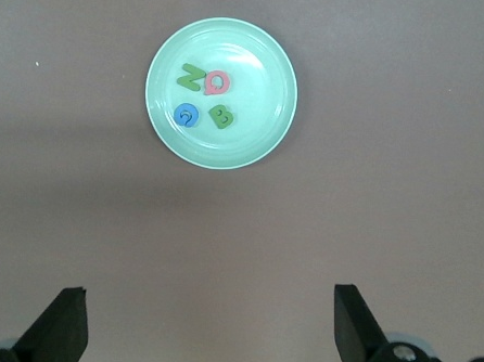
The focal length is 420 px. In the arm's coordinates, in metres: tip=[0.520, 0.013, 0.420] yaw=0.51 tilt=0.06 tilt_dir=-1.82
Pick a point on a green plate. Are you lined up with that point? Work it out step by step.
Green plate: at (221, 92)
Spot straight below the gripper: (239, 135)
Gap right in the picture: about -0.023 m
Gap up in the picture: about 0.059 m
Picture right, in the arm's axes = (cos(yaw), sin(yaw)) = (cos(0.51), sin(0.51)) = (0.873, 0.488)
Picture up, in the arm's axes = (-sin(yaw), cos(yaw)) = (-0.488, 0.873)
Move = gap right * picture right + gap up * picture up = -0.023 * (0.873, 0.488) + 0.059 * (-0.488, 0.873) = (-0.049, 0.040) m
Goal = tip + move = (0.520, 0.013) + (-0.049, 0.040) = (0.471, 0.053) m
Distance to move = sqrt((-0.049)^2 + 0.040^2) = 0.063 m
Lined up (within 0.02 m)? 0.063 >= 0.02, so no
